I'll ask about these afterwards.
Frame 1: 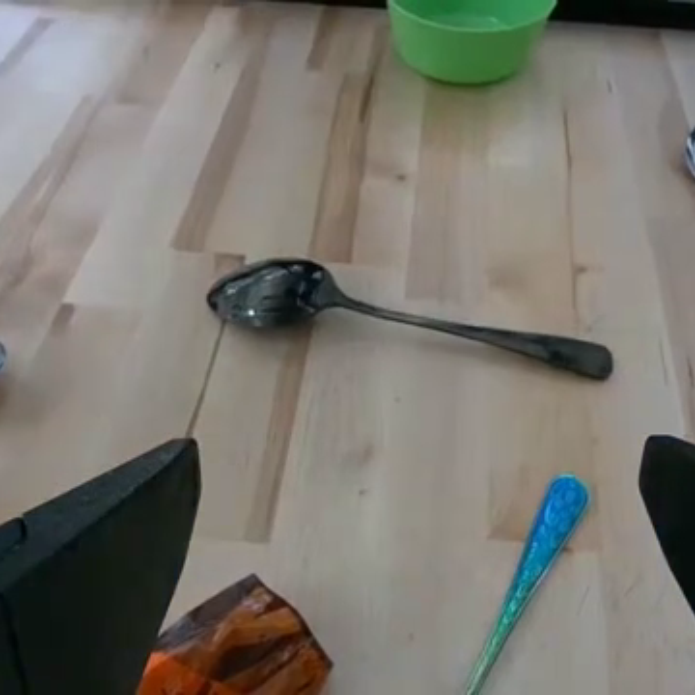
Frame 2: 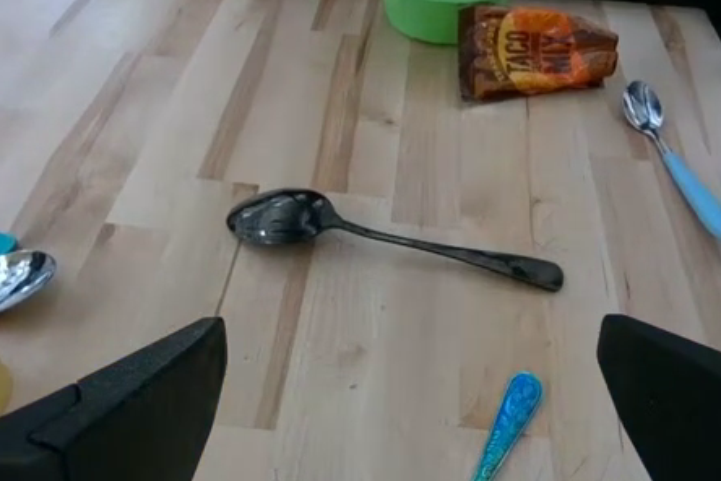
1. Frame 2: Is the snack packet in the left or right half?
right
